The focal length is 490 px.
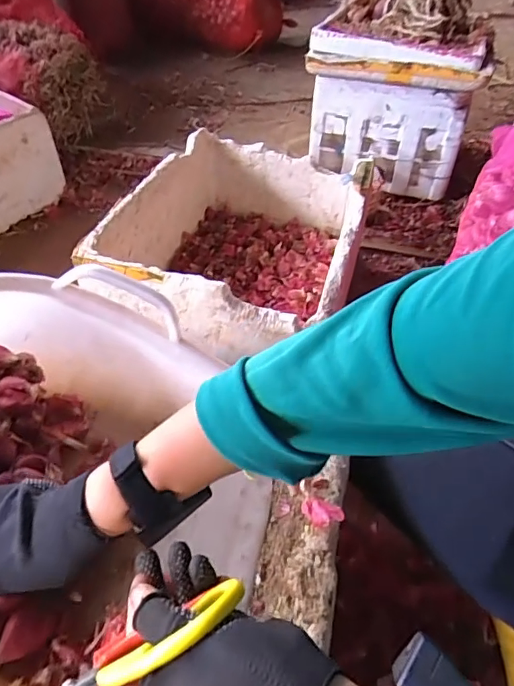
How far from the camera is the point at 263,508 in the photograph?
50.4 cm

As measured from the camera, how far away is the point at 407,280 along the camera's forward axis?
33.7 cm

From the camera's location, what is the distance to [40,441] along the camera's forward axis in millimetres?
541

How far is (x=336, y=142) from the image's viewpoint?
1.365 m

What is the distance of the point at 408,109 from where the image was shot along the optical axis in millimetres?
1240

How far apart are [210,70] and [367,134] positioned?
1173 millimetres

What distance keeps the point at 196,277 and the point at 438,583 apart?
22.13 inches

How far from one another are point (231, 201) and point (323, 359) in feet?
3.303

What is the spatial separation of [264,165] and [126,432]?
849 millimetres

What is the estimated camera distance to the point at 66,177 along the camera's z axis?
4.711 ft

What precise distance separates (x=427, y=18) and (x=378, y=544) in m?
1.254

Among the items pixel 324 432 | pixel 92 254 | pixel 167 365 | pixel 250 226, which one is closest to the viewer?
pixel 324 432

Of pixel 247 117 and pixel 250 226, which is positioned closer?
pixel 250 226

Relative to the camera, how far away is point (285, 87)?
206.7 cm

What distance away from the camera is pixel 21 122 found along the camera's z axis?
1.195 metres

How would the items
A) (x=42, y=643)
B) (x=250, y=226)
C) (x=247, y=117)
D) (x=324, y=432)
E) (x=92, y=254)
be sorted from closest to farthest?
(x=324, y=432) → (x=42, y=643) → (x=92, y=254) → (x=250, y=226) → (x=247, y=117)

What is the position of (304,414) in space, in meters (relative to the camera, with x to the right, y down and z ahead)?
(0.034, 0.051, 0.357)

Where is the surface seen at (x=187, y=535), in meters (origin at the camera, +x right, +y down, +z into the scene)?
(-0.064, 0.177, 0.470)

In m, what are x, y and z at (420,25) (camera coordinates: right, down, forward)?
(0.423, -0.823, 1.224)

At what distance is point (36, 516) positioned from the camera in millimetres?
378

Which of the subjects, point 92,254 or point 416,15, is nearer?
point 92,254

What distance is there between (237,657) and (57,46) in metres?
1.631

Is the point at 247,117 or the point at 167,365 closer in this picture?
the point at 167,365
